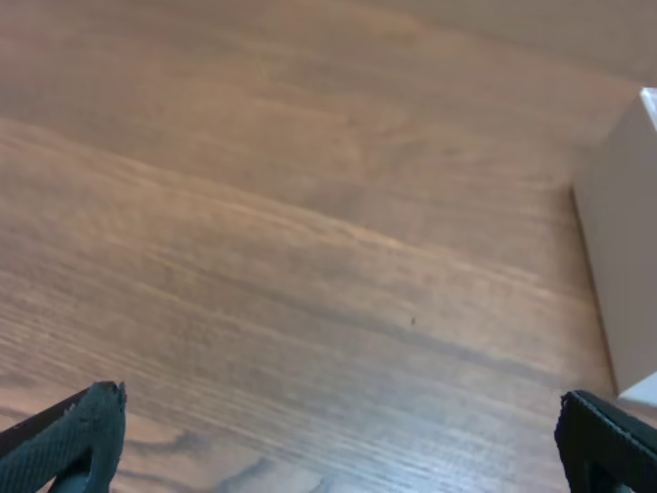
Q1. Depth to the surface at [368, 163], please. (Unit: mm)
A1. about 357mm

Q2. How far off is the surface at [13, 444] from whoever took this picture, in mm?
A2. about 68mm

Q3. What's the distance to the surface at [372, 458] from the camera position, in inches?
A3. about 8.4in

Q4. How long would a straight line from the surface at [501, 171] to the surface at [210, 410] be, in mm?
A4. about 293mm

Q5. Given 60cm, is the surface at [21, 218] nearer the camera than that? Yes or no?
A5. yes

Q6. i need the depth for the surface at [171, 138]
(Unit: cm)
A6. about 34.5cm

